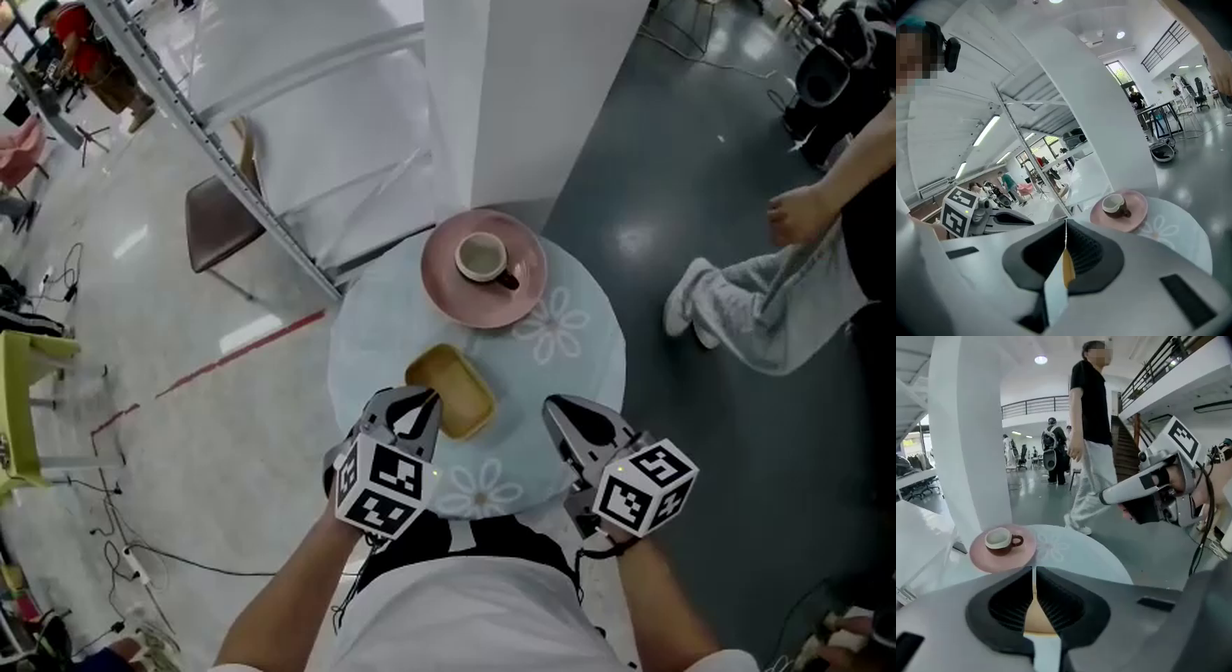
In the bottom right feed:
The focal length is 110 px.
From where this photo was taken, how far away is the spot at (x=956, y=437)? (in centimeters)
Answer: 23.6 cm
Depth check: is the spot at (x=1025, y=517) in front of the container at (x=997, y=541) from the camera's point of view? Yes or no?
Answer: no
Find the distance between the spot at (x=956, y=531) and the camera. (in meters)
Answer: 0.483 m
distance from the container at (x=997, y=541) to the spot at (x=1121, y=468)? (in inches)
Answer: 124.4 in
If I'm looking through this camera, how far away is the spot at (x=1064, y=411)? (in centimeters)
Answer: 446.0 cm
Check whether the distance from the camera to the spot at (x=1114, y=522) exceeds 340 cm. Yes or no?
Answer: no
